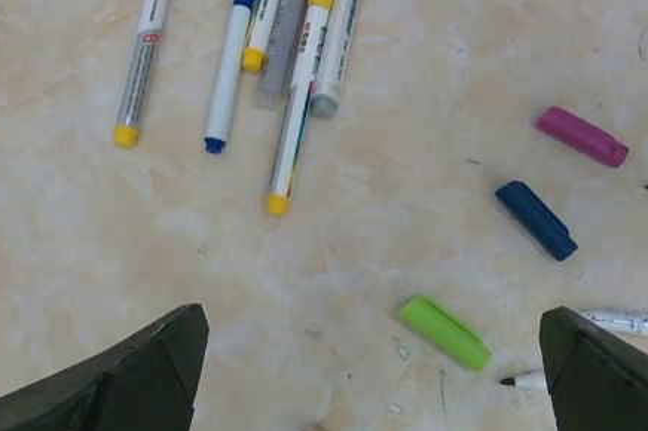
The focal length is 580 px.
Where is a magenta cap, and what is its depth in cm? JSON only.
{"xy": [583, 137], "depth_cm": 26.1}
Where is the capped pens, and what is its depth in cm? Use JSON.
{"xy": [308, 40], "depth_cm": 26.6}
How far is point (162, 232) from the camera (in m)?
0.26
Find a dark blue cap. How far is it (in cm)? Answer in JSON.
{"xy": [538, 220], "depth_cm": 25.3}
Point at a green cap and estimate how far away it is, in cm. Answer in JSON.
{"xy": [446, 332], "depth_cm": 24.4}
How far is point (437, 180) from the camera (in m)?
0.27
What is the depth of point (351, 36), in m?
0.28
